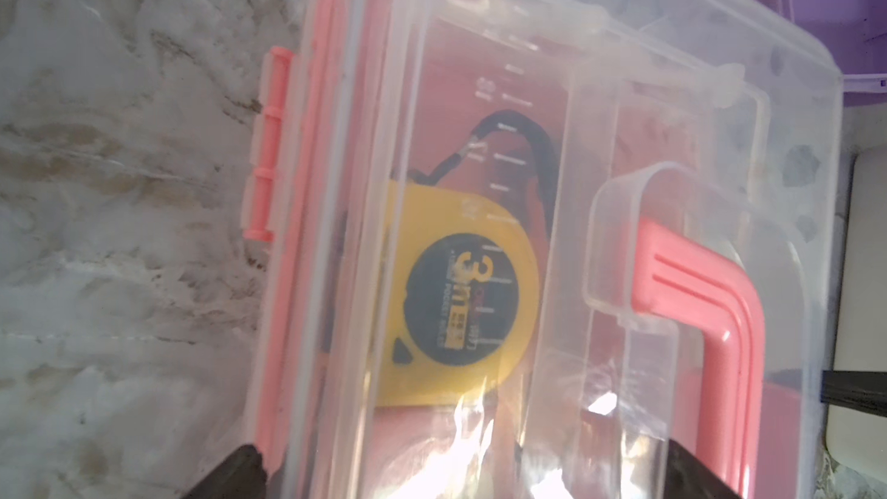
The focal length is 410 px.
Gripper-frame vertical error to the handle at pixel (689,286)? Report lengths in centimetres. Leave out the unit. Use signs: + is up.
3.6
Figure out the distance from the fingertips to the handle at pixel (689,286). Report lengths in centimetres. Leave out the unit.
6.5
